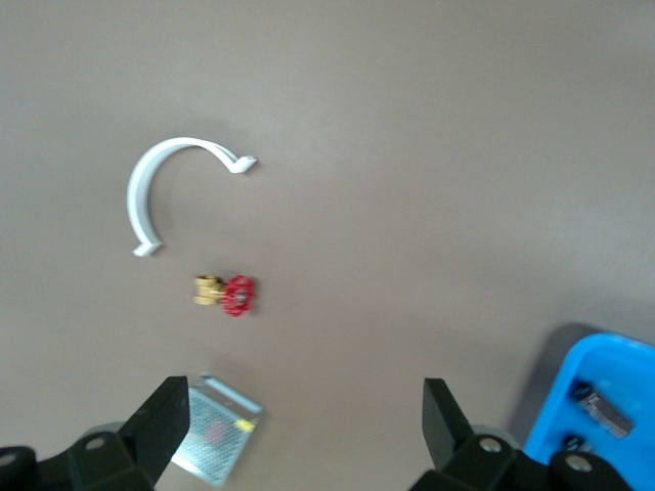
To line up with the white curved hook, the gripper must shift left.
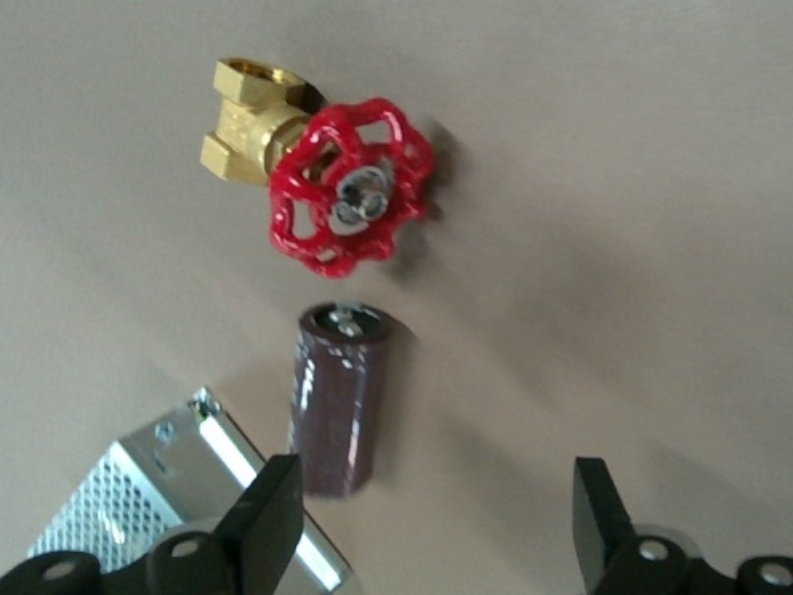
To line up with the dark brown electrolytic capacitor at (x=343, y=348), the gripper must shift left.
